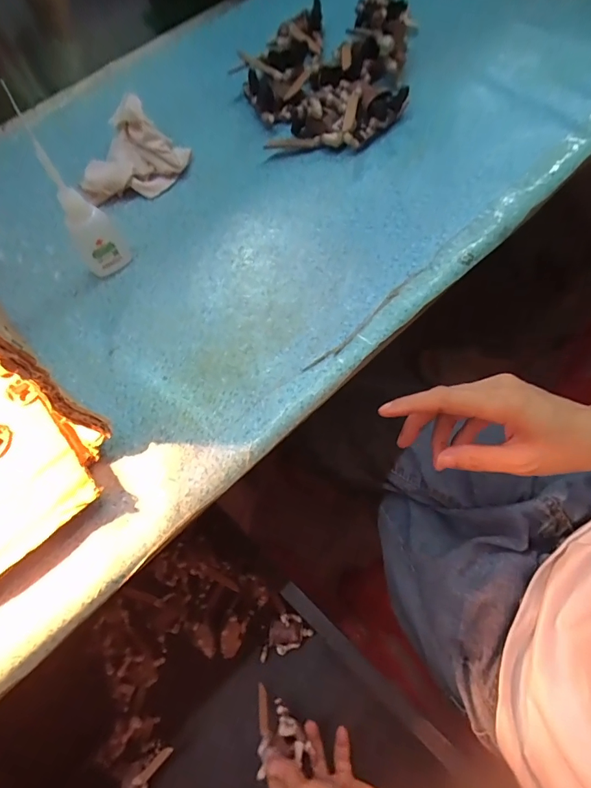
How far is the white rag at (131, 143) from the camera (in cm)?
35.0
